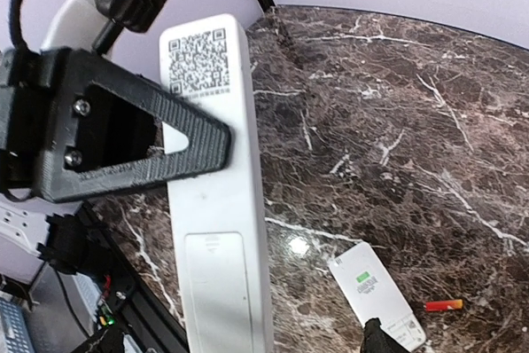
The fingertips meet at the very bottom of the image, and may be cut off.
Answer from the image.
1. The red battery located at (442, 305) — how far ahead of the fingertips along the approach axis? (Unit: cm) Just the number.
12.3
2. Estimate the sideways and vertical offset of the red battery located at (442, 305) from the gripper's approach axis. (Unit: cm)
right 21.6; down 13.5
